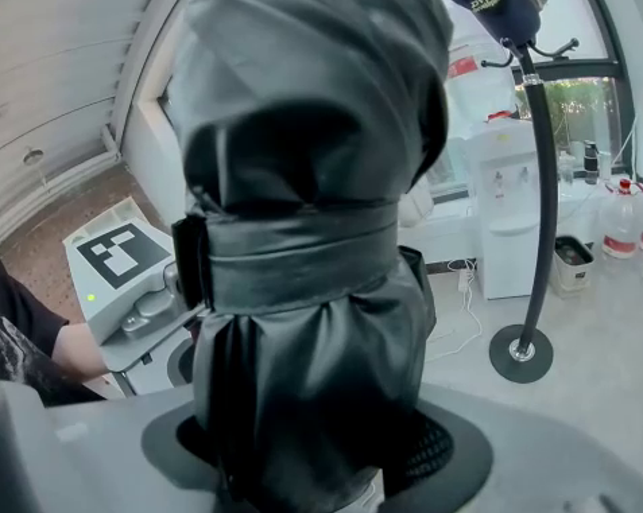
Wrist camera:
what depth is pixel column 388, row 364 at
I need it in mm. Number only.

62

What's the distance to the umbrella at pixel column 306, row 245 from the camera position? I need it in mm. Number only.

63

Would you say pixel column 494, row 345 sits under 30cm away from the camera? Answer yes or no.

No.

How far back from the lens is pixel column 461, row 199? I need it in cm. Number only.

115.4

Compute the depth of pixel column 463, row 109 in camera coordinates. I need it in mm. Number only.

628

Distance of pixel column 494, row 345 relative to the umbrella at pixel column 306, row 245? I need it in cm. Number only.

108.7

